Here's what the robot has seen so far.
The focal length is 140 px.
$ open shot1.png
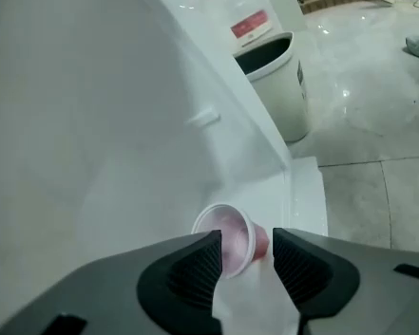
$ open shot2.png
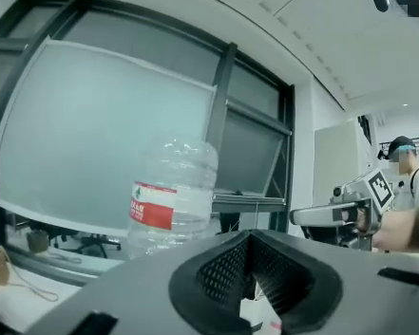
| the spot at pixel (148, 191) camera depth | 36.0 cm |
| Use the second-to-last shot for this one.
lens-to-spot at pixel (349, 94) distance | 22.6 cm |
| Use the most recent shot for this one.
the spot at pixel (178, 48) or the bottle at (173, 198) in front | The bottle at (173, 198) |
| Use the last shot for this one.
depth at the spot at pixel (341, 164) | 84.5 cm |
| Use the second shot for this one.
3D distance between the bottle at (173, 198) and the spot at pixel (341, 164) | 124.3 cm |
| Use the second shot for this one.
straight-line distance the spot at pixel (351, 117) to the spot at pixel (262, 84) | 163.7 cm |
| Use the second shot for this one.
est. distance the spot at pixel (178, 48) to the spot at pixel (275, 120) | 115.4 cm |
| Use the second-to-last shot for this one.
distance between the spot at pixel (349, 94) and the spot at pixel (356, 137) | 13.6 cm |
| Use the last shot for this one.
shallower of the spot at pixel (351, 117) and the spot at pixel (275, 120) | The spot at pixel (275, 120) |
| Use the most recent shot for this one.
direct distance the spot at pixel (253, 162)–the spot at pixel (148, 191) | 115.4 cm |
